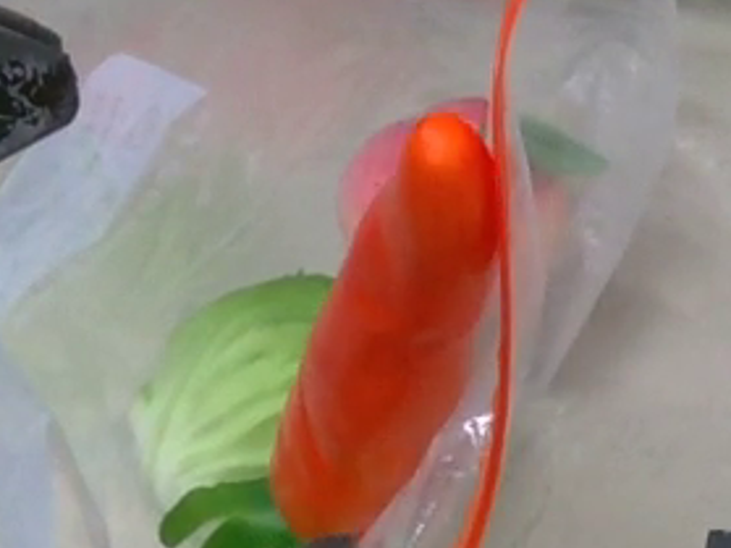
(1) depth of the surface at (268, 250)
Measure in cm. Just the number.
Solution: 46.9
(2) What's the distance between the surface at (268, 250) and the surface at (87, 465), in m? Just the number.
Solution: 0.111
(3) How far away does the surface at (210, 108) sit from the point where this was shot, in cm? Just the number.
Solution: 50.7
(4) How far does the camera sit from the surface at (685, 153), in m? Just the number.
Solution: 0.402
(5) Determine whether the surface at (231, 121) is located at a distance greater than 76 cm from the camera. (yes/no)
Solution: No
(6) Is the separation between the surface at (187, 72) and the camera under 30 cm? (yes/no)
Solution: No
